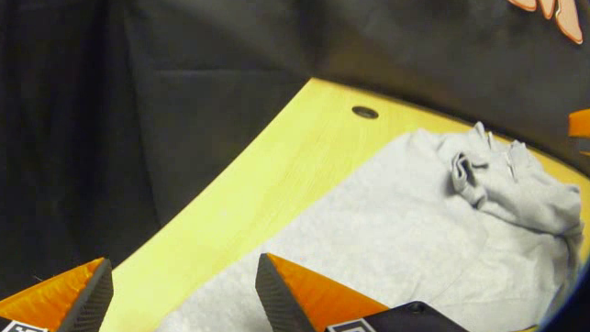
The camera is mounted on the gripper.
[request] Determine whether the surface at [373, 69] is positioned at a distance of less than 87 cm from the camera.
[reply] yes
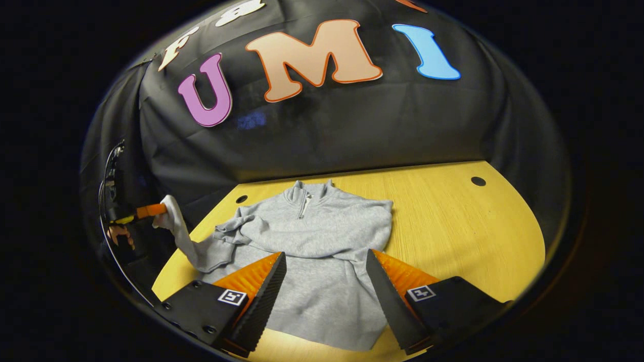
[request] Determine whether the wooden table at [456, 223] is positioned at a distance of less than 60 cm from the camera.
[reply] yes
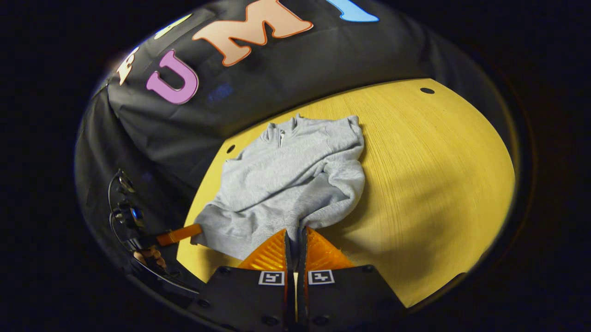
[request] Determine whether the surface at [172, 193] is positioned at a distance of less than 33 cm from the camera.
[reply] no
